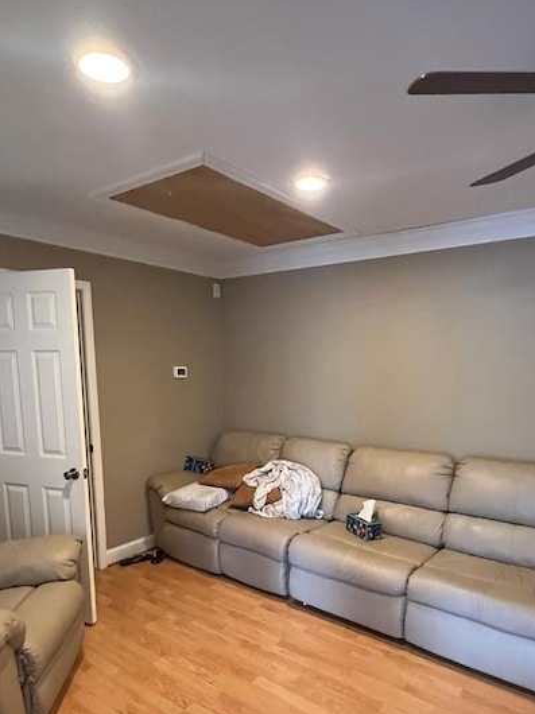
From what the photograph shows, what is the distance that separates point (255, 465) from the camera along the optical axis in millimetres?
3657

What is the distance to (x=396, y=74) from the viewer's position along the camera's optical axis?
1590mm

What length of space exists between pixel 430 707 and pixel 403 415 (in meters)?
1.91

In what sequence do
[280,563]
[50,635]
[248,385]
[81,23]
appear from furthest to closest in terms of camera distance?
1. [248,385]
2. [280,563]
3. [50,635]
4. [81,23]

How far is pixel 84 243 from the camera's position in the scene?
3.40m

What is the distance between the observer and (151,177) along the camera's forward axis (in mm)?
2387

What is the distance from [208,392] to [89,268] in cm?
148

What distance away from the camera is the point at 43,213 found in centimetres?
300

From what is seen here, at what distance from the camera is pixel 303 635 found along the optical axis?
93.9 inches

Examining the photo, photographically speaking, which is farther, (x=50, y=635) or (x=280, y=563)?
(x=280, y=563)

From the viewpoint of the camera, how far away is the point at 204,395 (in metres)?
4.27

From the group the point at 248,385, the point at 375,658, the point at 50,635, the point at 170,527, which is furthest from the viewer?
the point at 248,385

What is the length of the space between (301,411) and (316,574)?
1.54 m

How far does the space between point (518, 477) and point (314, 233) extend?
6.98 ft

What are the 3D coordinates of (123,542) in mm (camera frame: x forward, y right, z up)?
(3466, -1176, -1529)

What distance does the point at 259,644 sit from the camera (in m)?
2.30

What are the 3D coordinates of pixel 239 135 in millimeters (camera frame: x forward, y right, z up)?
(1970, -107, 834)

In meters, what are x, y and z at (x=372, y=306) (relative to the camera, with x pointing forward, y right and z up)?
(3.52, 0.80, 0.34)

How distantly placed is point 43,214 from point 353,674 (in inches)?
127

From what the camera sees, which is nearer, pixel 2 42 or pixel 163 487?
pixel 2 42

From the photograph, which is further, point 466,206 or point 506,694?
point 466,206

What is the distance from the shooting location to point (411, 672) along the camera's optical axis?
2.05m

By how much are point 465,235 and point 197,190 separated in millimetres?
1745
